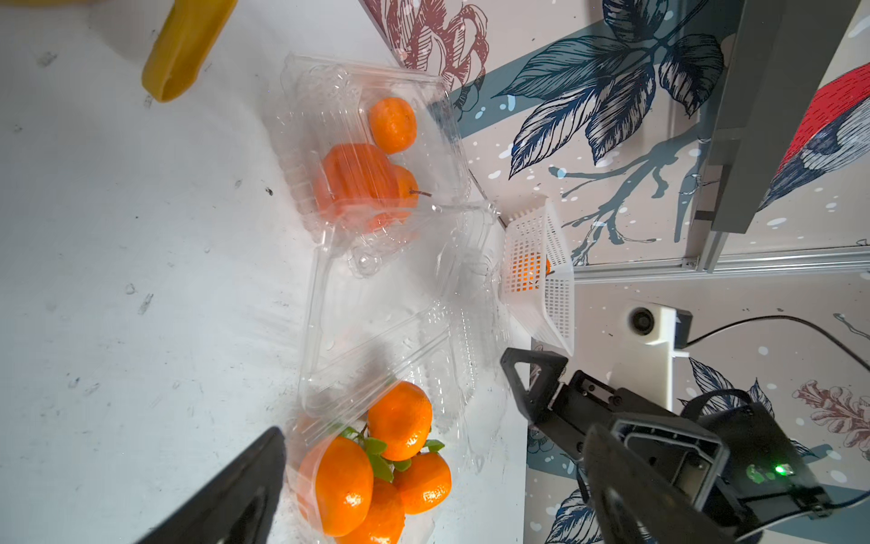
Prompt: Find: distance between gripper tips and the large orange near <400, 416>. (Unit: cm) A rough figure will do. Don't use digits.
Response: twenty centimetres

